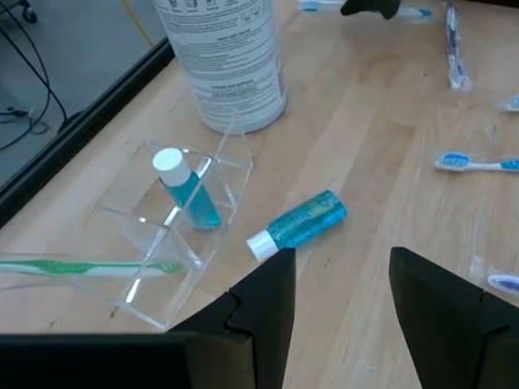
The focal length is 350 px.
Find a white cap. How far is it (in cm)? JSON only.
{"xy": [170, 165], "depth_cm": 25.3}
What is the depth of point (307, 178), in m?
0.357
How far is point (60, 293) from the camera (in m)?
0.305
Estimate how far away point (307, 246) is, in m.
0.314
